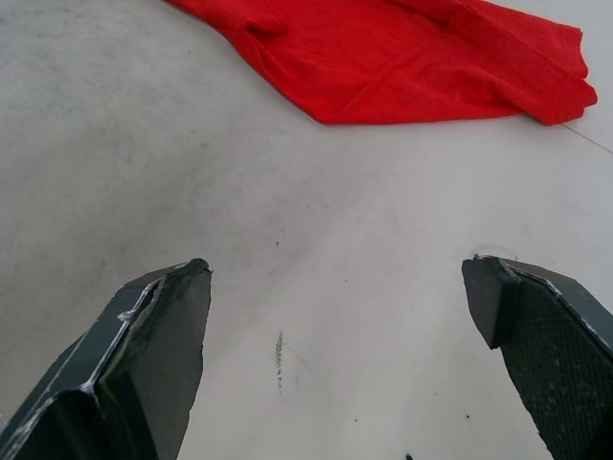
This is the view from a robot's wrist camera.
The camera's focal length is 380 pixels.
Work out how far point (538, 426) is from point (48, 273). Use inches.
7.6 inches.
checking depth order, point (608, 229) or point (48, 273) nearer the camera?
Point (48, 273).
Would you say point (56, 48) is behind point (538, 426), depth-wise, from the camera's view? True or false?
True.
Judging from the image, how far is point (531, 221) from point (56, 48), in inches?
12.4 inches.
What's the z-distance of point (94, 69) from the camera, in inches?
9.0 inches.
closest to cam between point (531, 221) and point (110, 366)?
Point (110, 366).
Find the distance between point (110, 366) and point (94, 69). Use inches.
9.2 inches.
